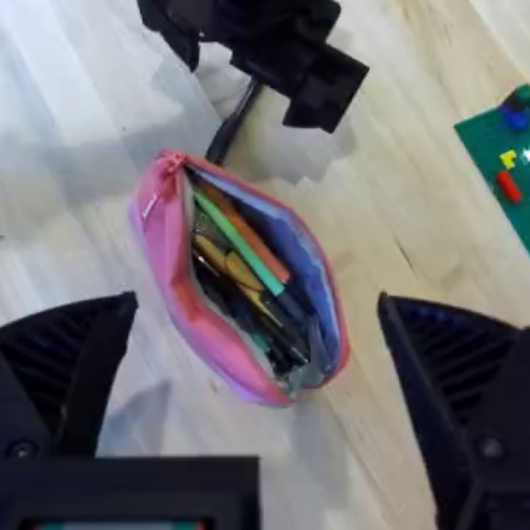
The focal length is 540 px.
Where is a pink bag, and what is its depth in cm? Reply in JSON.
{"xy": [162, 205], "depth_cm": 40.5}
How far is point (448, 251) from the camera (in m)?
0.507
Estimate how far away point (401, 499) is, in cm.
44.1
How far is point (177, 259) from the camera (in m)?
0.389
